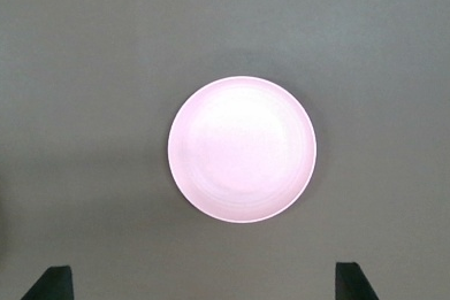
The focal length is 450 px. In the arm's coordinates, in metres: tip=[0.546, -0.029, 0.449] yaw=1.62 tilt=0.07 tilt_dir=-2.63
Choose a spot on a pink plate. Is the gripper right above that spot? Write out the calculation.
Pink plate: pixel (243, 137)
Spot straight below the gripper: (233, 135)
Offset right in the picture ≈ 0.014 m
Offset up in the picture ≈ -0.003 m
Picture right, in the arm's axes = (cos(yaw), sin(yaw)) = (cos(1.62), sin(1.62)) = (-0.049, 0.999)
Picture up, in the arm's axes = (-sin(yaw), cos(yaw)) = (-0.999, -0.049)
Move = offset right * picture right + offset up * picture up = 0.014 * (-0.049, 0.999) + (-0.003) * (-0.999, -0.049) = (0.002, 0.014) m
Goal = tip + move = (0.546, -0.029) + (0.002, 0.014) = (0.548, -0.015) m
Length of the move = sqrt(0.002^2 + 0.014^2) = 0.014 m
Lined up (within 0.02 m)? 0.014 < 0.02, so yes
